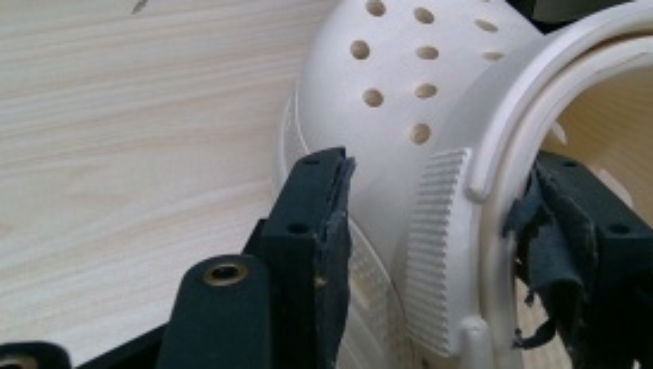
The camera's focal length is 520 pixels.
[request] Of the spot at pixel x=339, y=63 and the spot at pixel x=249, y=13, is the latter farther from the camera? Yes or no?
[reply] yes
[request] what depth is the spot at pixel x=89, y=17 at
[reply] about 301 millimeters
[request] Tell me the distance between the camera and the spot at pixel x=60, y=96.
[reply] about 258 millimeters
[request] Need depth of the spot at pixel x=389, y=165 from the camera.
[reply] about 132 millimeters
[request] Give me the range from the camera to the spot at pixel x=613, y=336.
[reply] about 72 millimeters
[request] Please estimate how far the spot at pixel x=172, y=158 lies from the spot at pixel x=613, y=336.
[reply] about 191 millimeters
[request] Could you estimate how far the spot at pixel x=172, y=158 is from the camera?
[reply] about 227 millimeters
